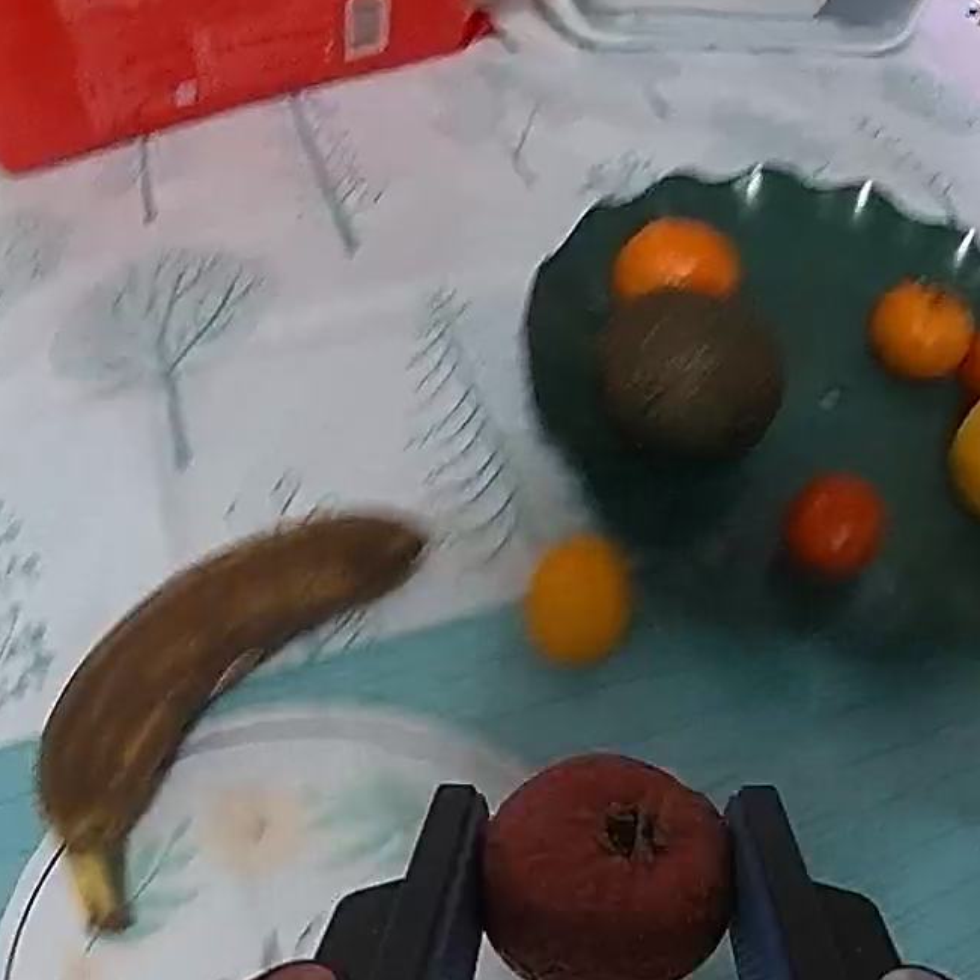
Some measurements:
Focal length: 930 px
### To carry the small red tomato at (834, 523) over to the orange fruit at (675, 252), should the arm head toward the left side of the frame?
yes

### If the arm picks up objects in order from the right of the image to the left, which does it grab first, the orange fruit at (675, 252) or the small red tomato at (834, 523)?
the small red tomato

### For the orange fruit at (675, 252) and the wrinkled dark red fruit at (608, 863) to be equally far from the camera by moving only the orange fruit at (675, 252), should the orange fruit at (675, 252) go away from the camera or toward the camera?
toward the camera

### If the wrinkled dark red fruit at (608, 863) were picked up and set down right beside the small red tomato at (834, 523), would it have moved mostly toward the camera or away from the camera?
away from the camera

